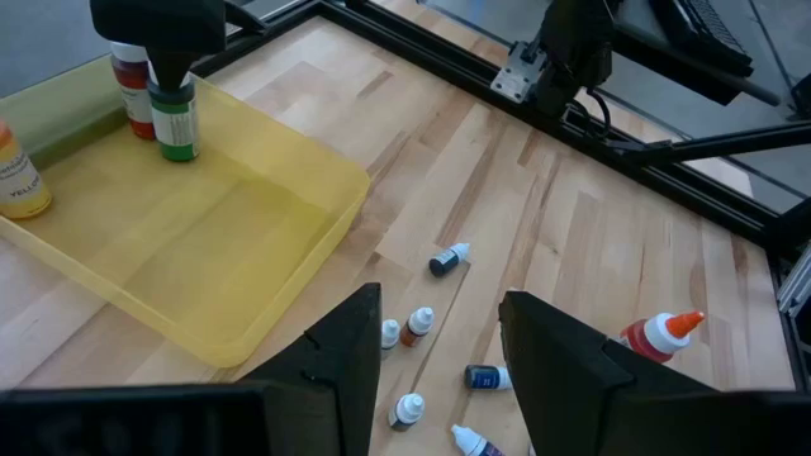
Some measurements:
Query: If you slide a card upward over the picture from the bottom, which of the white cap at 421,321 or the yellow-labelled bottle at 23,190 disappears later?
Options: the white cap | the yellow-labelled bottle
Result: the yellow-labelled bottle
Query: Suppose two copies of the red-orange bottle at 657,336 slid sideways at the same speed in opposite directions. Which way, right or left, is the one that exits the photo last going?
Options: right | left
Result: left
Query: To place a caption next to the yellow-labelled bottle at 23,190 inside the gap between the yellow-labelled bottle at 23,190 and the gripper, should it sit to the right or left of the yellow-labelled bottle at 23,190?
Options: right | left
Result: right
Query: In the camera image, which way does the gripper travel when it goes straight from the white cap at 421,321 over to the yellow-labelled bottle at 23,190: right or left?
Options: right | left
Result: left
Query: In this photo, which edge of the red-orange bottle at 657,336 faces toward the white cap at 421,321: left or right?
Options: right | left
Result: left
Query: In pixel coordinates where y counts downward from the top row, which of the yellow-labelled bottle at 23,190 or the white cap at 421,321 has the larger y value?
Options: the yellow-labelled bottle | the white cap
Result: the white cap
